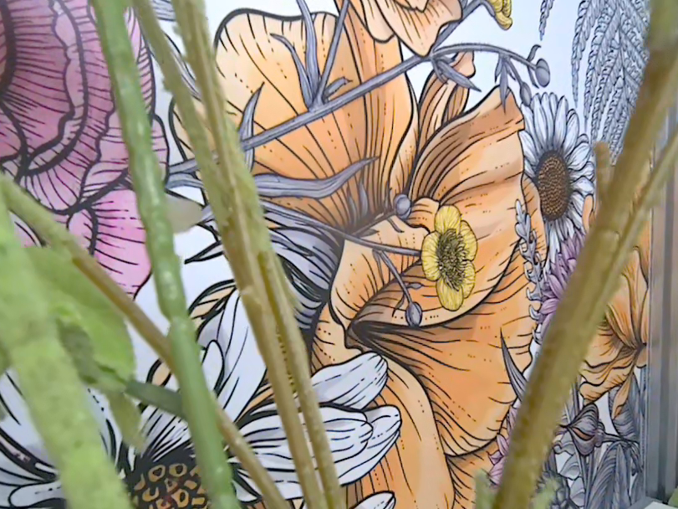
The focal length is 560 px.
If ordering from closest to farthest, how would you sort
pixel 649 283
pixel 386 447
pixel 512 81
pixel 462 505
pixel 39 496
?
pixel 39 496, pixel 386 447, pixel 462 505, pixel 512 81, pixel 649 283

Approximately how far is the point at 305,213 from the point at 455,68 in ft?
0.53

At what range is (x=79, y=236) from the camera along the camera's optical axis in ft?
0.79

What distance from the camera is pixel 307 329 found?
1.007 ft

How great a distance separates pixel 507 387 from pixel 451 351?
0.07 m

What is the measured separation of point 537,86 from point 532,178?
68mm

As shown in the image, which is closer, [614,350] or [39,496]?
[39,496]

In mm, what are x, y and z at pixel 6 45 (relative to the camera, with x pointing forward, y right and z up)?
(229, -122, 70)

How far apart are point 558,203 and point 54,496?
16.12 inches

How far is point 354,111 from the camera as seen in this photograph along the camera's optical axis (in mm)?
336

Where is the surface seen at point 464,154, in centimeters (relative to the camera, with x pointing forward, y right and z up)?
(39.6, 8.8, 6.3)

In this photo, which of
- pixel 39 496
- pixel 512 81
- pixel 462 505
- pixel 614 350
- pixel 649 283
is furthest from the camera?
pixel 649 283

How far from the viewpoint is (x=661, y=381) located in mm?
585

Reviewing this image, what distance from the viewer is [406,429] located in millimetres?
352

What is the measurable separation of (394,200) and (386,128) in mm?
40

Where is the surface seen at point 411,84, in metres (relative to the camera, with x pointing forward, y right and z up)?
(0.366, 0.047, 0.096)

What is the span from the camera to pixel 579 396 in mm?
497

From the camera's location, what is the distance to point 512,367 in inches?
16.84

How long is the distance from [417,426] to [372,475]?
1.81 inches

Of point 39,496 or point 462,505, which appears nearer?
point 39,496

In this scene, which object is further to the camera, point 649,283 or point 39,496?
point 649,283

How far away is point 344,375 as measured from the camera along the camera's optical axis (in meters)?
0.32

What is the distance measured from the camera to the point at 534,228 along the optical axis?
451mm
